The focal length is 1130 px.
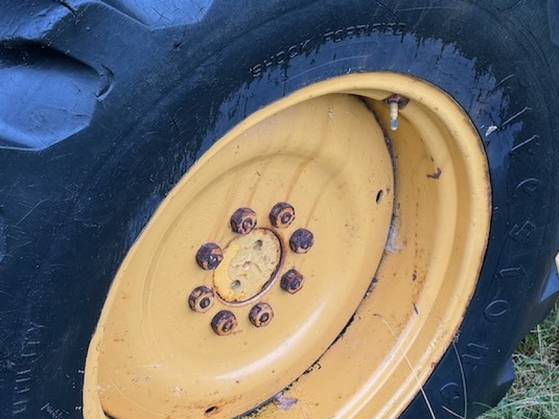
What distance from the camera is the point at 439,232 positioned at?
205 cm

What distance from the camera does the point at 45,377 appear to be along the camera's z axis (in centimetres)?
152

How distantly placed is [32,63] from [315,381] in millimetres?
1008

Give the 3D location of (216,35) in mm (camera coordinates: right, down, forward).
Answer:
(-81, -224, 1456)

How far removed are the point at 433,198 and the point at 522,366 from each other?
2.89ft

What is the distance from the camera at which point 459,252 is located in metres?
2.07

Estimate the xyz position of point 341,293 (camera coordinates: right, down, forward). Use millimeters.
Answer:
(116, 158, 2139)

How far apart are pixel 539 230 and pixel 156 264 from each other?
72 centimetres

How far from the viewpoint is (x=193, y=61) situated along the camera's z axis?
145 cm

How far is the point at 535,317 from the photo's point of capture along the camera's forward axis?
222cm

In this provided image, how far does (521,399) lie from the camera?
259 cm

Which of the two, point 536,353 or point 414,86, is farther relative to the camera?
point 536,353

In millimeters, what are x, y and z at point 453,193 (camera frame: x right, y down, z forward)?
(307, -27, 2011)

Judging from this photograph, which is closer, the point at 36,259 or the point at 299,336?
the point at 36,259

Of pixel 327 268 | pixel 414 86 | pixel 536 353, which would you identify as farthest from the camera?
pixel 536 353

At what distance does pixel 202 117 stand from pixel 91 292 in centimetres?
28

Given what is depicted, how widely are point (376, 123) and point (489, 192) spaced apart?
0.23 metres

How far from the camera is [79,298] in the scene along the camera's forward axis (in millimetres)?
1491

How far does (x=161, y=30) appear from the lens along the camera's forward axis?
1.40 metres

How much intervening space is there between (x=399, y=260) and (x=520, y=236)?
23 cm

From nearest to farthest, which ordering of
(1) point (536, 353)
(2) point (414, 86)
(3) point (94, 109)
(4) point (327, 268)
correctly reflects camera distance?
(3) point (94, 109), (2) point (414, 86), (4) point (327, 268), (1) point (536, 353)

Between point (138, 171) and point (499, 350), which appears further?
point (499, 350)

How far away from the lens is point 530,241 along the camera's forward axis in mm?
2084
